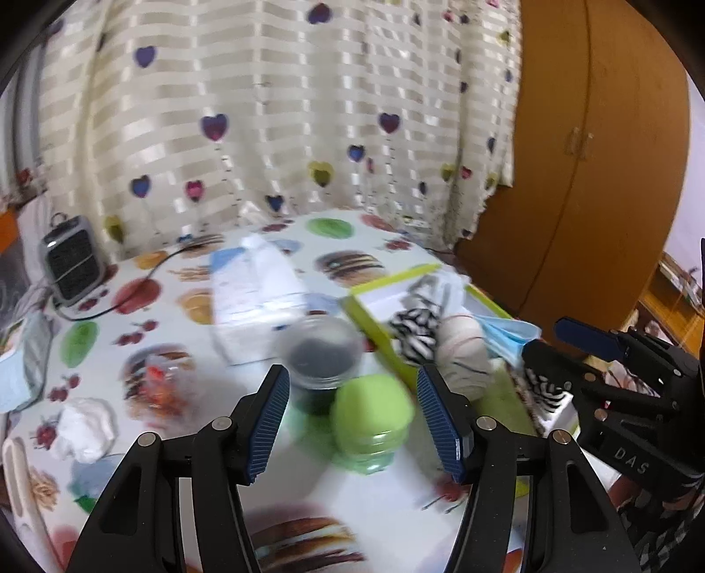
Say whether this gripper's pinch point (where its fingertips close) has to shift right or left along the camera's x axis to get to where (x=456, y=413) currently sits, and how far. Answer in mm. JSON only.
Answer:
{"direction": "right", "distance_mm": 35}

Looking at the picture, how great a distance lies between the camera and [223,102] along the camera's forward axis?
40.0 centimetres

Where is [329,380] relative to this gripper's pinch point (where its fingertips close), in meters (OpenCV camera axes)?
(-0.015, 0.022, 0.056)

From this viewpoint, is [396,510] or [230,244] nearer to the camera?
[396,510]

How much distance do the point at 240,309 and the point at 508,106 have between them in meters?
1.011

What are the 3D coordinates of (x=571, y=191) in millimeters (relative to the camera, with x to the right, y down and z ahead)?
(724, -355, 624)

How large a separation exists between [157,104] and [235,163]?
0.771ft

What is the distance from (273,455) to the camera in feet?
0.611

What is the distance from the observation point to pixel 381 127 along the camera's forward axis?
2.084 feet

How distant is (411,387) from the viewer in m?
0.247

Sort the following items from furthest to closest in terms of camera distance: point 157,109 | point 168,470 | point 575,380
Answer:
point 157,109 → point 575,380 → point 168,470

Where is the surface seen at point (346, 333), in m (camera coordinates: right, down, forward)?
(-0.004, 0.028, 0.221)

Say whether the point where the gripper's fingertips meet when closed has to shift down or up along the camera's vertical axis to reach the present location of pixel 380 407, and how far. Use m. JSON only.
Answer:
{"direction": "down", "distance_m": 0.036}

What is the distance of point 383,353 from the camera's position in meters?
0.281

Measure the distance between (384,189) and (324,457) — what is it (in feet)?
2.427

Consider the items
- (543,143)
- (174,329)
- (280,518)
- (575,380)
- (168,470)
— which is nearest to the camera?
(168,470)

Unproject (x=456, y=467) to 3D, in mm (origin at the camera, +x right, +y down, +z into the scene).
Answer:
(31, 49, 65)

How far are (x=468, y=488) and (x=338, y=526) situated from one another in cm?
10.9

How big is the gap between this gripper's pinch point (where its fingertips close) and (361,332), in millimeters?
175

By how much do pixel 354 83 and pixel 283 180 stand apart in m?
0.288

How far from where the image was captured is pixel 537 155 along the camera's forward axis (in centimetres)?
68.0

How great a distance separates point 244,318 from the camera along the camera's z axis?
0.222 meters

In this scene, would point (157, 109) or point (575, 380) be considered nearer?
point (575, 380)

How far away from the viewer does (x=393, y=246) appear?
0.466 meters

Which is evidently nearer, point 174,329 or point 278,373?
point 278,373

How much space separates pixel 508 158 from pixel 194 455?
1094mm

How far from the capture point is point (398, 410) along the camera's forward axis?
168mm
